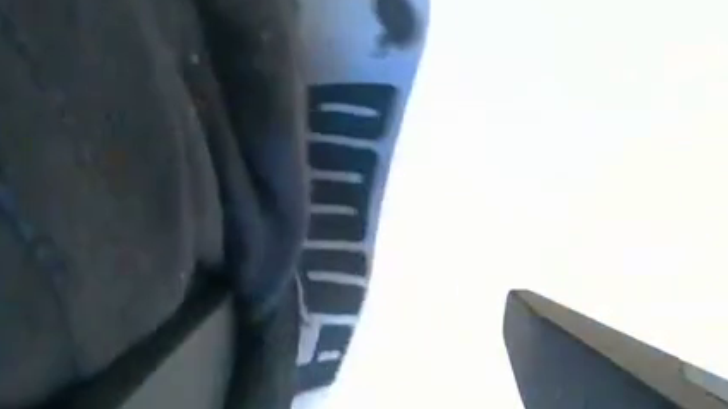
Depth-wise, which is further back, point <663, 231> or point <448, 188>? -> It would be point <663, 231>.
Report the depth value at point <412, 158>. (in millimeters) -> 153 mm.
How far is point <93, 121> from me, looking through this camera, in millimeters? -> Approximately 67 mm.
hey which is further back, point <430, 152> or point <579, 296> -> Looks like point <579, 296>.
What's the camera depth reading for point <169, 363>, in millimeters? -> 70 mm or so.
